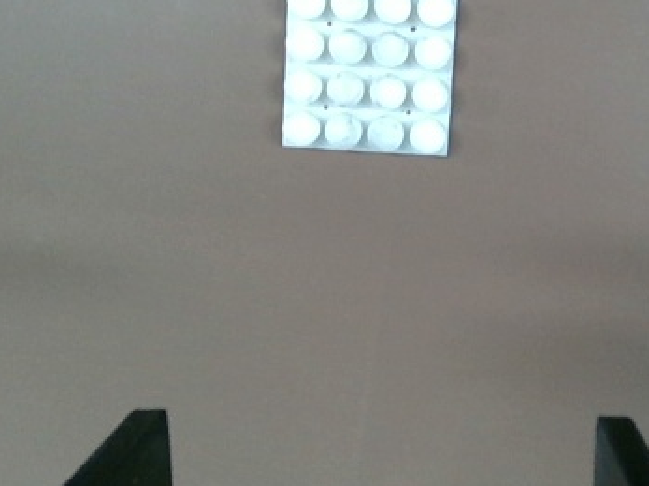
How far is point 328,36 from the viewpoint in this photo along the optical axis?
1.769ft

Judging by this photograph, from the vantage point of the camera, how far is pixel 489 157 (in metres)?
0.551

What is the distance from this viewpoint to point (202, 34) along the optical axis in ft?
1.837

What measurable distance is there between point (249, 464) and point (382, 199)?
0.252 meters

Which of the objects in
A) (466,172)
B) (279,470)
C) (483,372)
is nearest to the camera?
(466,172)

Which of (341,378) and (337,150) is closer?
(337,150)

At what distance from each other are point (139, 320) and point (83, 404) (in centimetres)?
8.9

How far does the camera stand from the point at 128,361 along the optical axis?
24.90 inches

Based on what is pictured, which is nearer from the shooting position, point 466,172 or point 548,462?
point 466,172

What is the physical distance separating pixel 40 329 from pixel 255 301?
177 millimetres

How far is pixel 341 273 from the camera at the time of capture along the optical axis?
59.0 cm

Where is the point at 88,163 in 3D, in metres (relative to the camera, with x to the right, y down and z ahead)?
(-0.182, -0.064, 0.597)

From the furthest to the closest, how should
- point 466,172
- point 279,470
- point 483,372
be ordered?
point 279,470
point 483,372
point 466,172

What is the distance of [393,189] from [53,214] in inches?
10.64

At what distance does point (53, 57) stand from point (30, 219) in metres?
0.130

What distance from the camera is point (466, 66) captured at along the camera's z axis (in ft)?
1.763

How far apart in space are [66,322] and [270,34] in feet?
0.940

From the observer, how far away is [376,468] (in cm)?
62.6

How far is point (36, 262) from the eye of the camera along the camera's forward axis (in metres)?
0.622

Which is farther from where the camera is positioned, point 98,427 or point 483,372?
point 98,427

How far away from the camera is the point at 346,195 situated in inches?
22.61

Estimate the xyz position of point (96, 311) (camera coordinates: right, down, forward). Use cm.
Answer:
(-18.0, 5.3, 62.5)

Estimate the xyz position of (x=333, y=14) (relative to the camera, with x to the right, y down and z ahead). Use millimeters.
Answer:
(7, -172, 534)
